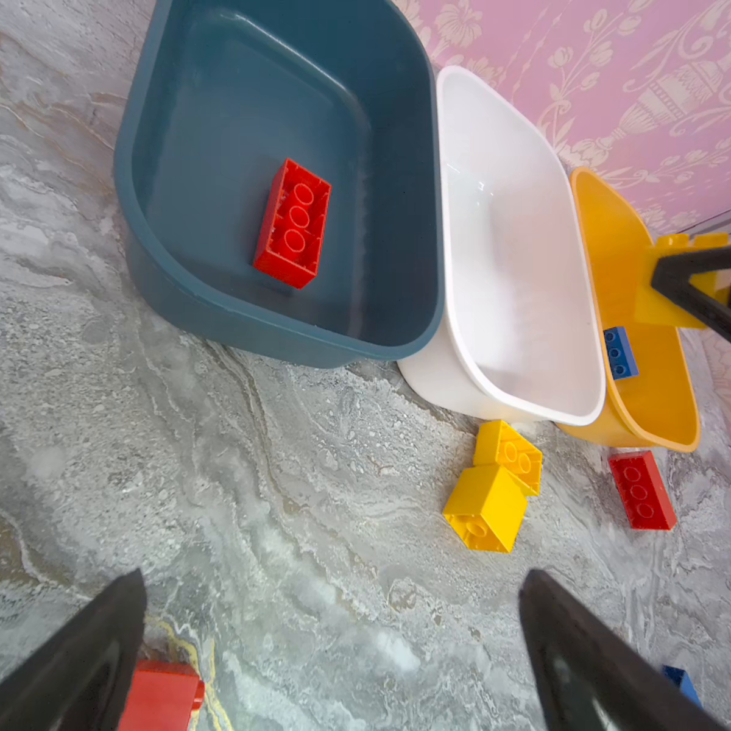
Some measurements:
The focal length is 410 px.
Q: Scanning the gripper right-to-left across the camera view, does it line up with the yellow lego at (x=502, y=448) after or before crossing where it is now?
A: before
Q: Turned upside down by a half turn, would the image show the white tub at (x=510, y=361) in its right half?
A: no
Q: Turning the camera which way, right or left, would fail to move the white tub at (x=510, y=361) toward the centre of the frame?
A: left
